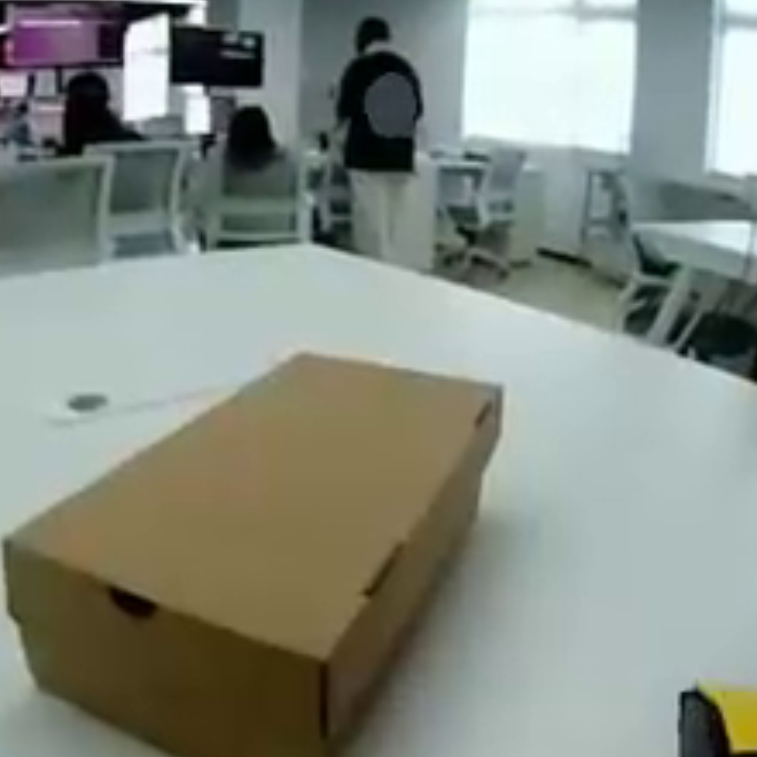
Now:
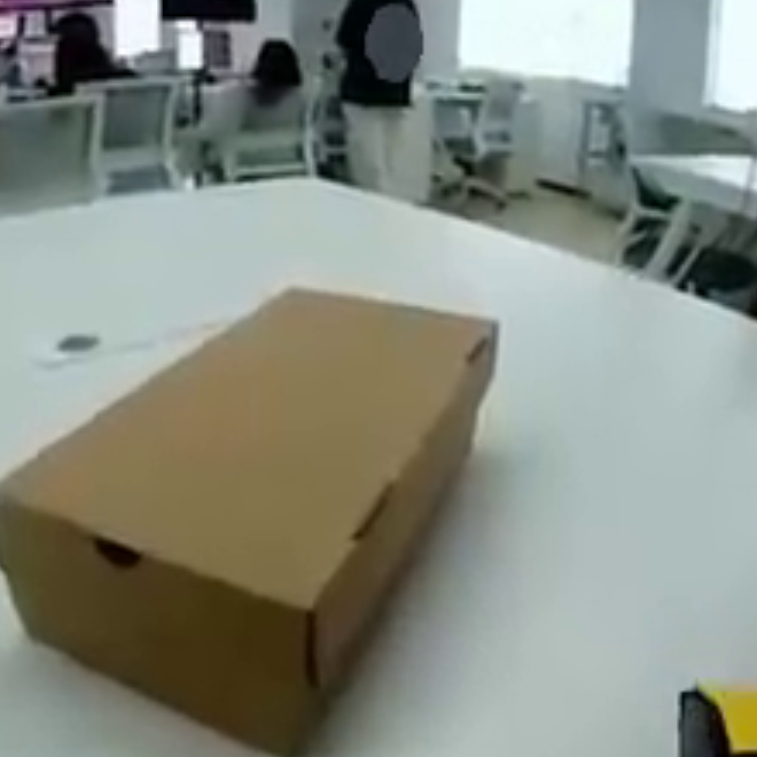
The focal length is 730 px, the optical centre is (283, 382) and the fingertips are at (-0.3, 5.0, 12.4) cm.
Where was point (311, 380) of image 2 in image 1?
[321, 441]
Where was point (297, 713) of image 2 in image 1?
out of view
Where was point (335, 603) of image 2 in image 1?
[348, 656]
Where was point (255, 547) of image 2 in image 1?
[268, 600]
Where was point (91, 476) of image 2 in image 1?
[98, 530]
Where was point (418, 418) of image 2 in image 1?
[425, 481]
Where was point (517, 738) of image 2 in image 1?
out of view
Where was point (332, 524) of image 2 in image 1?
[344, 580]
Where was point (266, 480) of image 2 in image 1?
[279, 537]
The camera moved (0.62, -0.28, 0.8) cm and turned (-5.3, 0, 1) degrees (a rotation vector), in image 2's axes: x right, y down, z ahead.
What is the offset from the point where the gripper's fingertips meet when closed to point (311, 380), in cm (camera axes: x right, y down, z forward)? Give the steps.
Same point in image 1: (321, 441)
Lens distortion: too large to triangulate
Depth by eye ≈ 38.7 cm
Right of the camera = (x - centre x) * depth / focal length = (311 - 283) * 38.7 / 730 = 1.5 cm
Down from the camera = (y - centre y) * depth / focal length = (380 - 382) * 38.7 / 730 = -0.1 cm
From the fingertips = (right, down, depth) - fingertips = (1.5, -0.1, 38.7) - (-0.3, 5.0, 12.4) = (1.8, -5.1, 26.3) cm
Between the fingers? no
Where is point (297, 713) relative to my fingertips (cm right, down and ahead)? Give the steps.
Same point in image 1: out of view, so can't triangulate
Depth by eye ≈ 25.9 cm
Right of the camera ≈ 0.5 cm
Down from the camera ≈ 12.7 cm
From the fingertips = (right, down, depth) - fingertips = (0.5, 12.7, 25.9) - (-0.3, 5.0, 12.4) = (0.8, 7.7, 13.5) cm
Between the fingers? no
